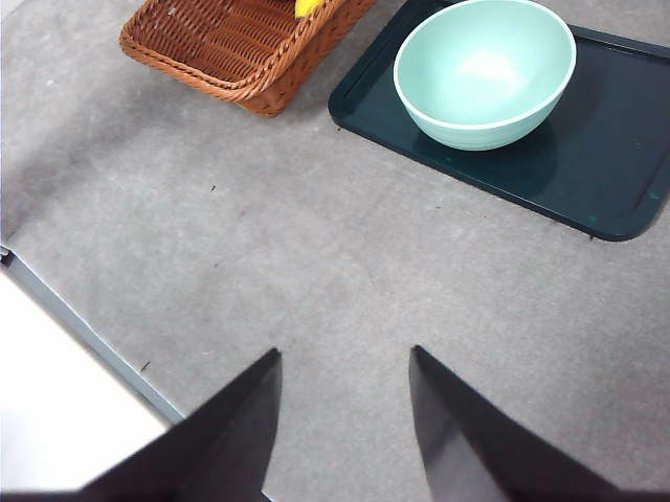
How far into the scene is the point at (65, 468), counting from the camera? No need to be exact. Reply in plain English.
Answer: 34 cm from the camera.
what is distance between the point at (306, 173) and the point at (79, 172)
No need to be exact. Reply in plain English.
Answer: Just about 24 cm.
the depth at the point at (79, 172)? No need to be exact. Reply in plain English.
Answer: 47 cm from the camera.
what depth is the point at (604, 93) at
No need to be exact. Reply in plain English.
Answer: I'd say 35 cm.
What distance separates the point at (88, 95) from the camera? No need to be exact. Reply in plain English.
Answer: Looks like 52 cm.
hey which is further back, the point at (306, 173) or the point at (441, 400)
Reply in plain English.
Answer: The point at (306, 173), it's more distant.
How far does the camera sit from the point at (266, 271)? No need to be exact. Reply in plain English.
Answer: Looks like 37 cm.
